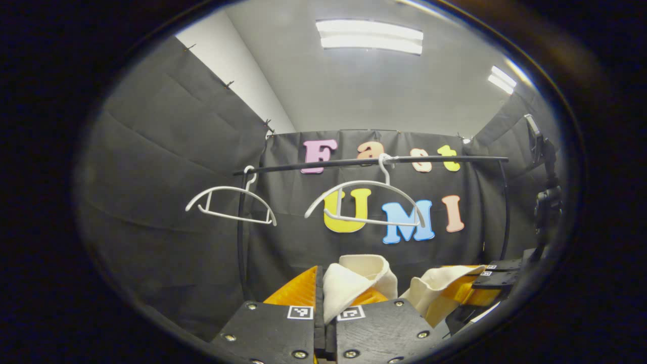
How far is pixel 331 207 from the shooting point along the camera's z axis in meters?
1.02

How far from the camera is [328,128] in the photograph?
2.80 meters

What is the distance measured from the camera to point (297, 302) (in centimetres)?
7.3

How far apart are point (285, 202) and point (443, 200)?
1.13 metres

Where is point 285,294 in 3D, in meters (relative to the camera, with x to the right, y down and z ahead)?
(-0.024, 0.082, 0.079)

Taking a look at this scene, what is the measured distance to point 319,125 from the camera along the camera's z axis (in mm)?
2767

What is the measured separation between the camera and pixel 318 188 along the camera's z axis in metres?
1.15

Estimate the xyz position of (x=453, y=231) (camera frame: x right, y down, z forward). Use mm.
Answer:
(877, 373, 777)

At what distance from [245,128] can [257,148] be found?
0.796 ft

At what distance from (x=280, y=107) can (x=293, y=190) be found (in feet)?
5.93

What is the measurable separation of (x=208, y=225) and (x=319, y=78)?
2238 millimetres

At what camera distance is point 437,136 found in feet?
3.76

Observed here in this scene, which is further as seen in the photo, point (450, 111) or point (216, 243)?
point (450, 111)

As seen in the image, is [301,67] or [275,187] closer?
[275,187]

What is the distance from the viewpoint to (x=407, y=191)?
0.99 meters

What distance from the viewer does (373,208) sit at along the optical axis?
1.01 m

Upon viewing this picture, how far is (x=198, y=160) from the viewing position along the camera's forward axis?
0.69 m

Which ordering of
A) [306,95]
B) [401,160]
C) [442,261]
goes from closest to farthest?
1. [401,160]
2. [442,261]
3. [306,95]

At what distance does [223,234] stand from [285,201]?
1.643 ft

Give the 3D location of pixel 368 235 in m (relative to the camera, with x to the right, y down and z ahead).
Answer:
(0.270, 0.359, 0.891)

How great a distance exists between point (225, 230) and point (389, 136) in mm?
1487

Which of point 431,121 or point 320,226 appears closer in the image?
point 320,226

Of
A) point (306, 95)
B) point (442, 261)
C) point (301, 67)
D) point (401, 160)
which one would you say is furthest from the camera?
point (306, 95)
